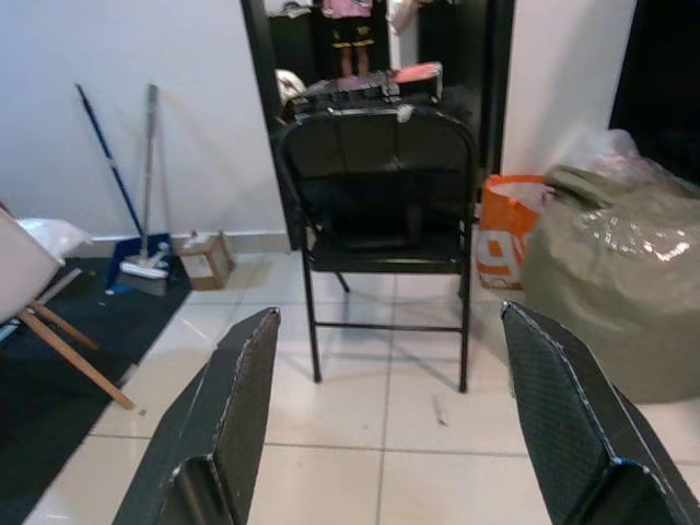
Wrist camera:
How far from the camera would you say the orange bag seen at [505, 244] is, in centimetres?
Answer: around 126.8 cm
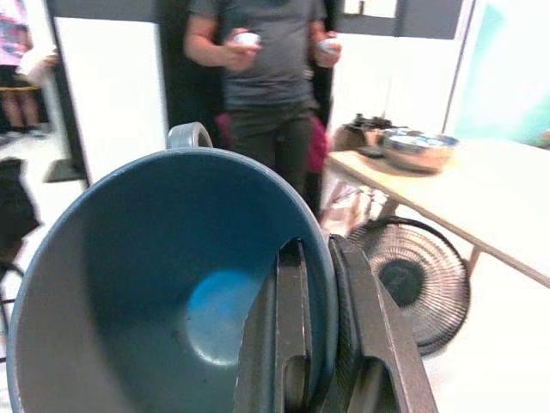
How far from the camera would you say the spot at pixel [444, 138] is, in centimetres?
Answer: around 79.9 cm
